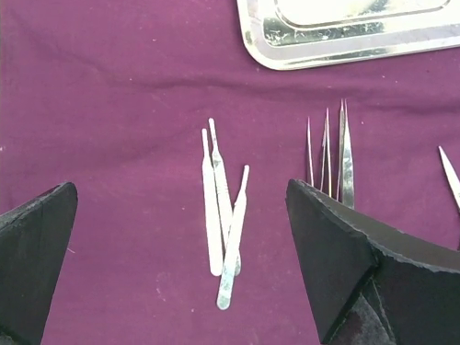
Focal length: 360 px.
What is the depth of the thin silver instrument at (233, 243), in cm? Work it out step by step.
True size ~ 12.5 cm
Opposite edges: (222, 309), (248, 166)
Size in pixels = sqrt((248 - 222)**2 + (309 - 166)**2) = 145 px
Distance = focal length * true size / size in pixels = 360 * 12.5 / 145 = 31.0 cm
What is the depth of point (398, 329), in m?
0.069
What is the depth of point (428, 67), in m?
0.328
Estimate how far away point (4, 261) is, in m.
0.091
